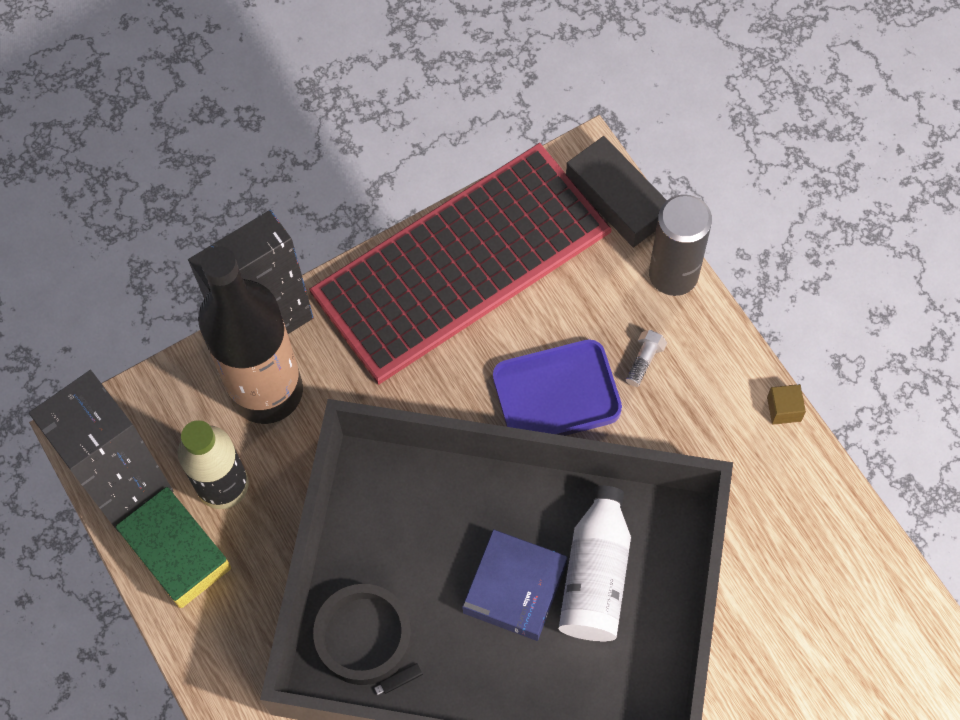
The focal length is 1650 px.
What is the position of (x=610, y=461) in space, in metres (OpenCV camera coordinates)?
(0.128, 0.099, 1.621)

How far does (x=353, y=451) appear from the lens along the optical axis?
168.2cm

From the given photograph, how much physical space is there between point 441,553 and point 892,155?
1.442 metres

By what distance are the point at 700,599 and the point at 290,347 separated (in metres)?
0.468

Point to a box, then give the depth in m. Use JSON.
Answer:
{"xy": [515, 585], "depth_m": 1.596}

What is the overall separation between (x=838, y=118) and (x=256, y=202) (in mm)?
989

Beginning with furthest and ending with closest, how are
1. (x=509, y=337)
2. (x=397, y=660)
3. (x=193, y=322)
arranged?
1. (x=193, y=322)
2. (x=509, y=337)
3. (x=397, y=660)

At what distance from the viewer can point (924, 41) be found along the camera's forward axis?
112.12 inches

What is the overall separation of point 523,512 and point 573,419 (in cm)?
11.2

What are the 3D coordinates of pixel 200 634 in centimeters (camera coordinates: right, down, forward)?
(-27.3, 26.8, 161.5)

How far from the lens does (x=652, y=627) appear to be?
1.606 meters

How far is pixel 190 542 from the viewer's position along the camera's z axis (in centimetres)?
161.4

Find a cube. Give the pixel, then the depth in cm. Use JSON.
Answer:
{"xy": [786, 404], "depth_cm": 166.3}

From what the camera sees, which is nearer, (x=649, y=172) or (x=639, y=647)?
(x=639, y=647)

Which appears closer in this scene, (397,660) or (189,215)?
(397,660)

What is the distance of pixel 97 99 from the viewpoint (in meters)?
2.836

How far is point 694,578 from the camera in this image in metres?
1.624

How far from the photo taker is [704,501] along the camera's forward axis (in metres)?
1.654

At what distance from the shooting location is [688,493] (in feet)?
5.439
